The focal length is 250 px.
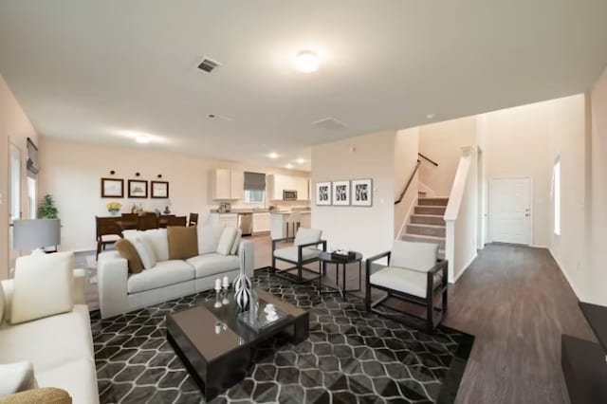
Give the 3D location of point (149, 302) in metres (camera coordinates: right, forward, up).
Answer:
(-1.90, 3.05, -1.23)

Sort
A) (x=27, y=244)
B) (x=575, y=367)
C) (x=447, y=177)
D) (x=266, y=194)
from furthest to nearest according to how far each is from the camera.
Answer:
(x=266, y=194)
(x=447, y=177)
(x=27, y=244)
(x=575, y=367)

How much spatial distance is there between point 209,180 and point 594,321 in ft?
28.6

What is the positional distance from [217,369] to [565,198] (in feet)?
20.1

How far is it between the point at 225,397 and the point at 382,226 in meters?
4.11

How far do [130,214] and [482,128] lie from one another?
357 inches

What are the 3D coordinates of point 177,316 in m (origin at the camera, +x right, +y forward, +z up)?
(-1.16, 2.28, -1.05)

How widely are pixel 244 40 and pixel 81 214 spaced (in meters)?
6.60

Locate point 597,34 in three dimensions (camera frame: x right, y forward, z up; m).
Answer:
(2.43, 2.05, 1.38)

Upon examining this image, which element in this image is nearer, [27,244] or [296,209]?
[27,244]

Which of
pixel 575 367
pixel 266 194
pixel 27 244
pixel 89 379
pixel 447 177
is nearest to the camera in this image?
pixel 89 379

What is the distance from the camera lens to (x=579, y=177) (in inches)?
141

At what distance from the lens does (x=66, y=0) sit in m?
1.74

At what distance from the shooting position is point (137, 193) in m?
6.96

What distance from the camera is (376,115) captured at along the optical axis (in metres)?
4.14

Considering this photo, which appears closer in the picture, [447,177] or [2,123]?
[2,123]

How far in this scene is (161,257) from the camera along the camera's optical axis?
11.8 feet

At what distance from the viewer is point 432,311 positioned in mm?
2740

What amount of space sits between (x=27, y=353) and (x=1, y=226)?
96.7 inches

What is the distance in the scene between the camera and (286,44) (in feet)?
7.32

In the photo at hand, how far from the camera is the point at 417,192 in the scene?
6328 millimetres

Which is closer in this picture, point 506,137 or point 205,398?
point 205,398

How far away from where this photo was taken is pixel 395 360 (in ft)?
6.96
